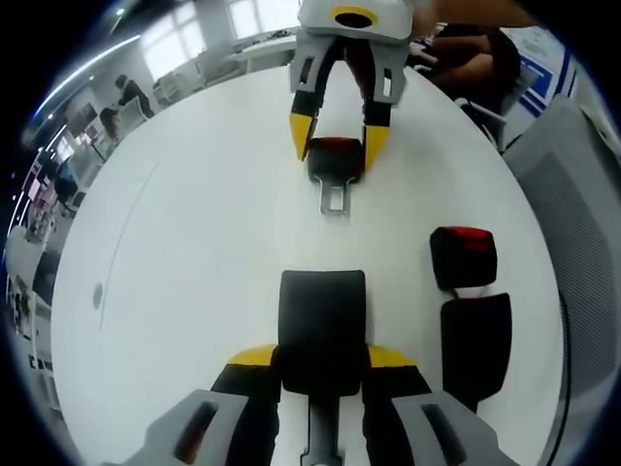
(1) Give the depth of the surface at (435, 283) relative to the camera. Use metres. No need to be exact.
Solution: 0.14 metres
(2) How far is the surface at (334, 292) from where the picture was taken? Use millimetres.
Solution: 105 millimetres
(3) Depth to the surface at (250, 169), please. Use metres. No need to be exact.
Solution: 0.20 metres
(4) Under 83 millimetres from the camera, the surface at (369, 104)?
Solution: no
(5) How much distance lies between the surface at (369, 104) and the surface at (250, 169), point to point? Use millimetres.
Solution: 138 millimetres
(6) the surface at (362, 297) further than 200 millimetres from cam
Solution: no
